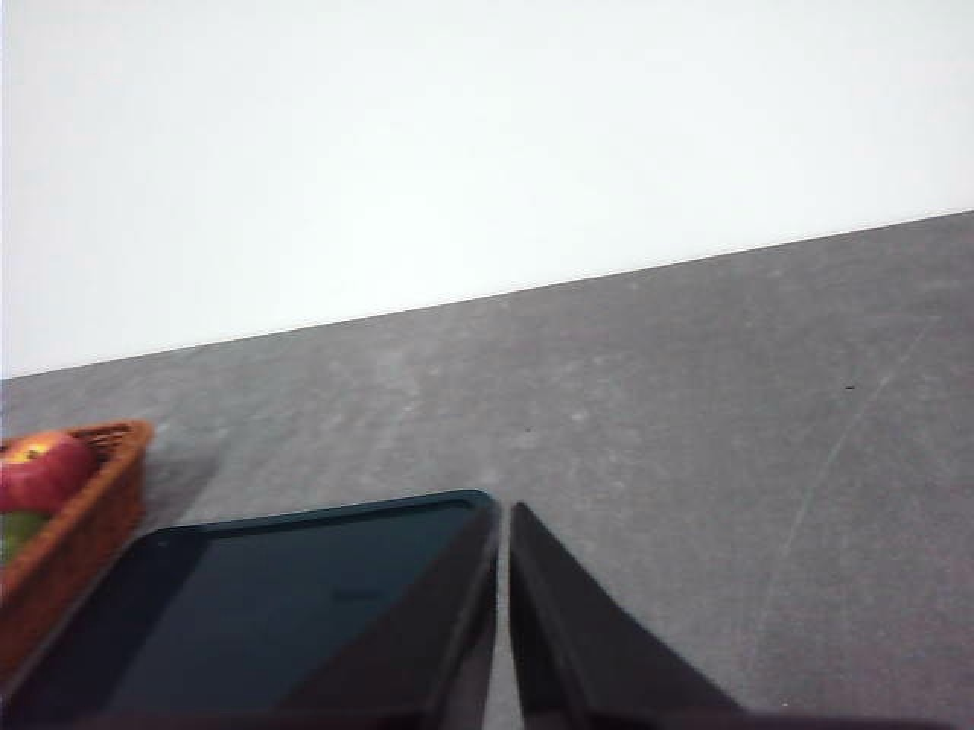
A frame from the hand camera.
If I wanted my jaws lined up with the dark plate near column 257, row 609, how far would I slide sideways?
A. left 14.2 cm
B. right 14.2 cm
A
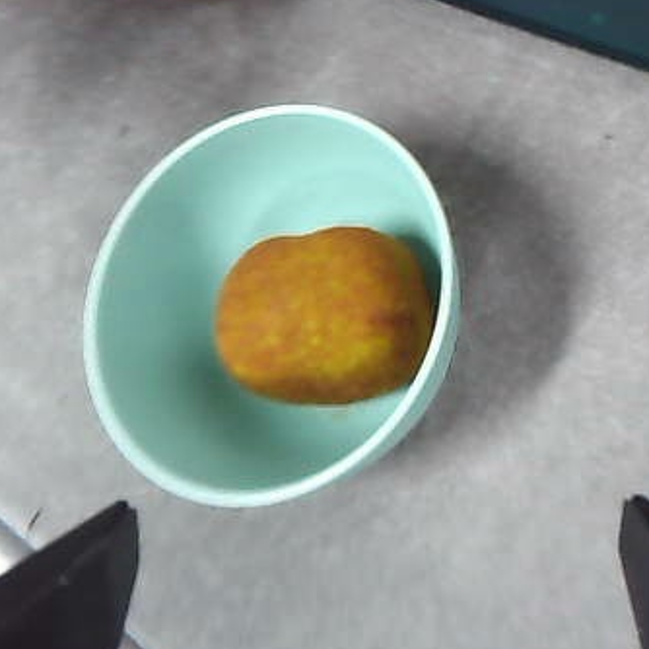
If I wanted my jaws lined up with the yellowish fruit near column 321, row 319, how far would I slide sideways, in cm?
Left 1.7 cm
